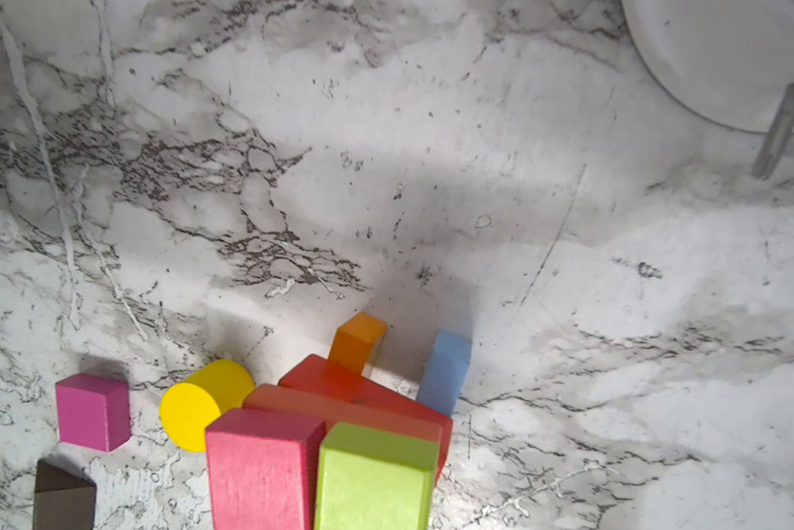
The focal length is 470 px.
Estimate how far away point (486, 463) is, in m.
0.21
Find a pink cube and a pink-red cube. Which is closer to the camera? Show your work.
Pink cube: at (90, 398), depth ≈ 22.7 cm
Pink-red cube: at (262, 447), depth ≈ 12.4 cm
Comparison: 12.4 < 22.7
Answer: pink-red cube
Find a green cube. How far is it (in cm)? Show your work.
Location: (379, 468)
Edges: (317, 490), (429, 508)
Size in pixels = sqrt((429 - 317)^2 + (508 - 490)^2) = 113 px
True size ≈ 3.0 cm
Distance from the camera = focal length * true size / size in pixels = 470 * 3.0 / 113 = 12.5 cm
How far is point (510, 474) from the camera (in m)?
0.21
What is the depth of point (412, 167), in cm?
18.6
